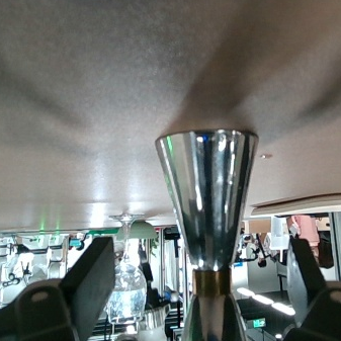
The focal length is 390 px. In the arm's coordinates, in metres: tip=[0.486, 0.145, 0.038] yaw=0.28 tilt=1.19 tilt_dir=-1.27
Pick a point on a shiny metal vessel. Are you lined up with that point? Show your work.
Shiny metal vessel: pixel (206, 186)
Where the gripper would land if lowered straight down: (193, 153)
Gap right in the image ~ 0.006 m
Gap up in the image ~ 0.035 m (as if seen from straight overhead; perspective puts the point's pixel below the landing spot)
Image right, in the arm's axes = (cos(yaw), sin(yaw)) = (cos(0.28), sin(0.28)) = (0.961, 0.276)
Image up, in the arm's axes = (-sin(yaw), cos(yaw)) = (-0.276, 0.961)
Move = gap right * image right + gap up * image up = 0.006 * (0.961, 0.276) + 0.035 * (-0.276, 0.961) = (-0.004, 0.035) m
New position = tip + move = (0.486, 0.145) + (-0.004, 0.035) = (0.482, 0.180) m
Length of the move = sqrt((-0.004)**2 + 0.035**2) = 0.035 m
Lined up (within 0.02 m)? 0.035 >= 0.02, so no
